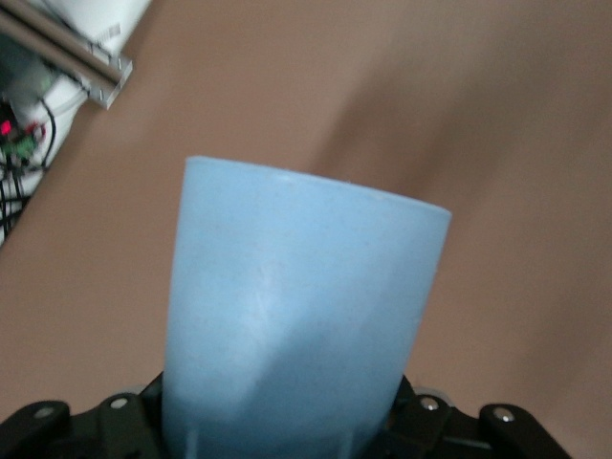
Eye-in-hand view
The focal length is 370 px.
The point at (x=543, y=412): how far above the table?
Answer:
Roughly 0.0 inches.
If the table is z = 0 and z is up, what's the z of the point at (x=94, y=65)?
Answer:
Roughly 2.7 inches.
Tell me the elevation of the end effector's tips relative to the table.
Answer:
Roughly 15.5 inches.
